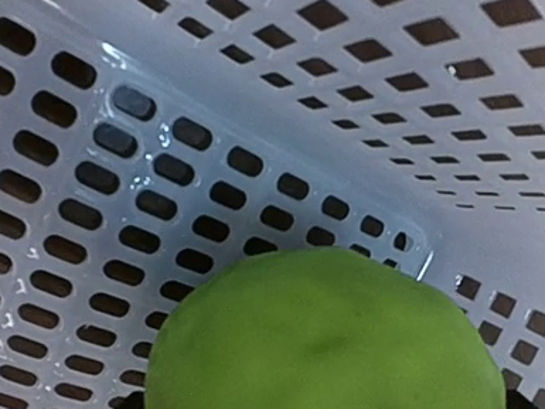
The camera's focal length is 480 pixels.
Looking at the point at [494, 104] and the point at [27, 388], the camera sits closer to the point at [494, 104].
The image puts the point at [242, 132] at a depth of 116 mm.
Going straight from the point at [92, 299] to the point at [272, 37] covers 76 mm.
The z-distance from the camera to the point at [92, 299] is 113 mm.
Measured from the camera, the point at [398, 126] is 99 mm away.
